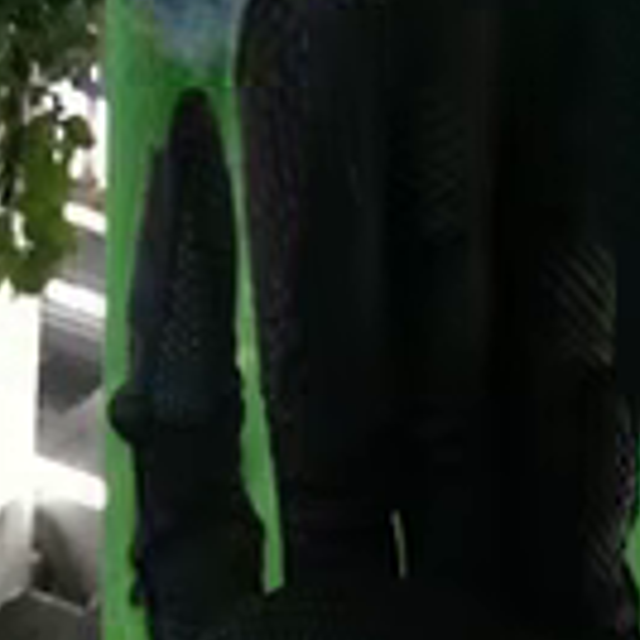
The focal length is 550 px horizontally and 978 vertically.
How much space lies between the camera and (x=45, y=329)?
3791mm

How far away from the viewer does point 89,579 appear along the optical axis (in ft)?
12.296

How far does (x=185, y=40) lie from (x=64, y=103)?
3.050m

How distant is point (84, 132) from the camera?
9.847 feet

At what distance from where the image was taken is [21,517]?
3.655 metres

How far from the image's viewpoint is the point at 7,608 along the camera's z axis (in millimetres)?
3499

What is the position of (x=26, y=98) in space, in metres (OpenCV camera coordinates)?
(-1.374, -0.591, 2.756)

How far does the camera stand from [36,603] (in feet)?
11.766

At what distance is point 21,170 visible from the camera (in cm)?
281.2

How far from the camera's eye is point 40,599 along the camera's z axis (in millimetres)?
3618

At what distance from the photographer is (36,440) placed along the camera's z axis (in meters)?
3.773

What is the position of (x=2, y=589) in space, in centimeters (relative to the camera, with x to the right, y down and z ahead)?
(-189.4, 91.4, 353.7)

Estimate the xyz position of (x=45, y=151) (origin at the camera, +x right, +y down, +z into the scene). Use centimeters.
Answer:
(-131.7, -46.2, 281.9)
